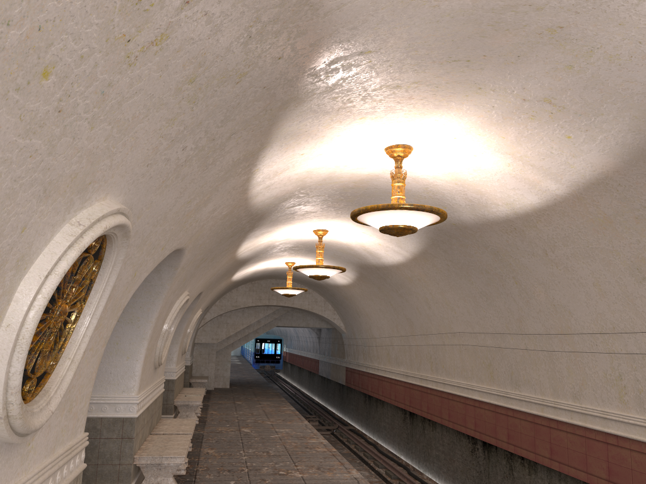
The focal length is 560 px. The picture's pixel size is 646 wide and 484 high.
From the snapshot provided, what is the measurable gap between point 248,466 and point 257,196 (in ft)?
15.1

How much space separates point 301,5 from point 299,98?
128cm

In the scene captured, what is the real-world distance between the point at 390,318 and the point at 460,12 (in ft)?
37.9

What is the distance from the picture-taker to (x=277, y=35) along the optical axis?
111 inches

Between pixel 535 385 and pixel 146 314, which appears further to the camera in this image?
pixel 535 385

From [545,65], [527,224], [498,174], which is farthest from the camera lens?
[527,224]

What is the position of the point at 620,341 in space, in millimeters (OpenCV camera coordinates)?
(3390, 1132, 6376)

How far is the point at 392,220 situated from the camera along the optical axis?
18.4 feet

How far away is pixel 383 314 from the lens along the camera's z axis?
14869mm

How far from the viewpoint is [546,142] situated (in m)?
5.15

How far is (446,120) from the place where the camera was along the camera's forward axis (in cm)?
517

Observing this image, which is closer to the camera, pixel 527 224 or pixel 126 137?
pixel 126 137

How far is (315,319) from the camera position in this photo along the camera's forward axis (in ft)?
73.7

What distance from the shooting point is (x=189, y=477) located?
25.8 feet

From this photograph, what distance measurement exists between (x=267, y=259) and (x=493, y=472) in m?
7.11

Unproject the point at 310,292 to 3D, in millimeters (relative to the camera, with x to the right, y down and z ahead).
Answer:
(-465, 1802, 20102)

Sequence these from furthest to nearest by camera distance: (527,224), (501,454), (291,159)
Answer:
(501,454) → (527,224) → (291,159)

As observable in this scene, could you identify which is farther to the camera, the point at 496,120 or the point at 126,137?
the point at 496,120

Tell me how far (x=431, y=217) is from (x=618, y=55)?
231 cm

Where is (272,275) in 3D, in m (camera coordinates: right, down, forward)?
(-1.70, 1.13, 18.70)

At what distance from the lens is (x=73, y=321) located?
10.1ft

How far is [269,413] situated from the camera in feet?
47.9

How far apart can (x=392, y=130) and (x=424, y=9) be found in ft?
7.10
